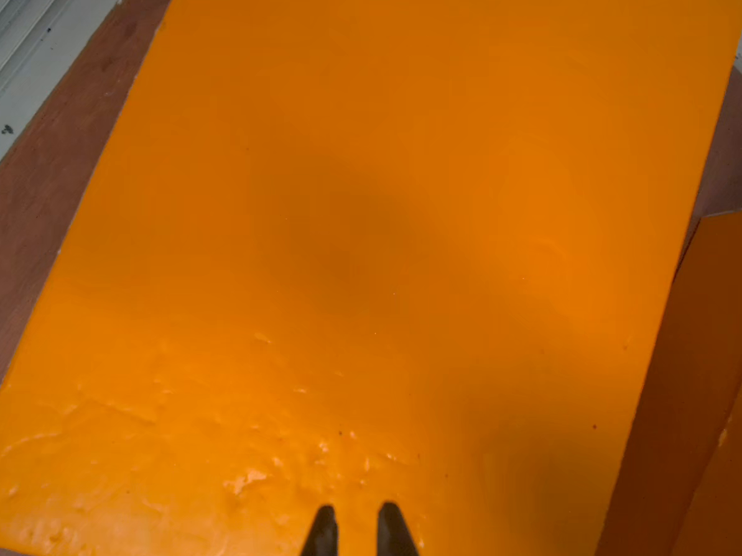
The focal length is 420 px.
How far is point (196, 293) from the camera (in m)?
0.155
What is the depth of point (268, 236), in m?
0.161
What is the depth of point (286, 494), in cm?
16.1
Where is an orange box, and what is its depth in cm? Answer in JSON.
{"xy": [351, 307], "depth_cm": 16.9}
